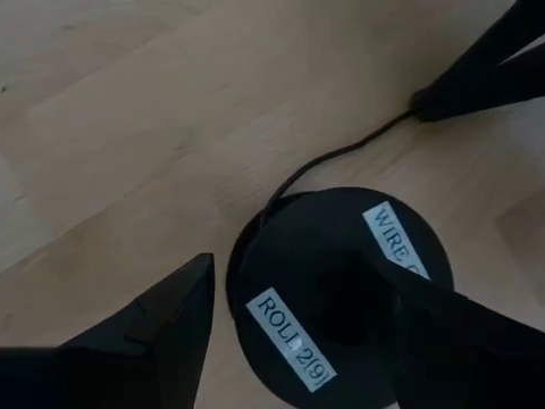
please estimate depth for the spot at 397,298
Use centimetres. 8.3 centimetres
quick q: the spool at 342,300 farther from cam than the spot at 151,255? no
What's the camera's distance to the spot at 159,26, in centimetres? 12.9 centimetres
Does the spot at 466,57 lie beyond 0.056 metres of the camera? yes
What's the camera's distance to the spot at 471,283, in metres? 0.153 metres
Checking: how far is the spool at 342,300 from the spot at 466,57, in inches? 3.7 inches
